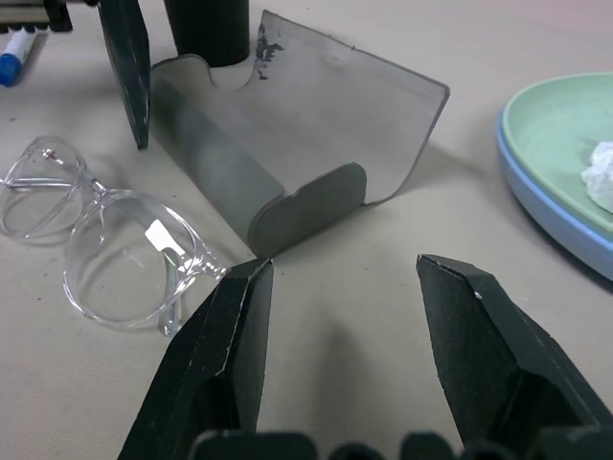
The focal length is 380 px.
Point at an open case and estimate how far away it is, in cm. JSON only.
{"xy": [287, 134], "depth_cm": 21.0}
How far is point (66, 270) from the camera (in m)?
0.143
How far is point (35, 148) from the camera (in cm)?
19.7
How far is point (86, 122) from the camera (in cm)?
21.9
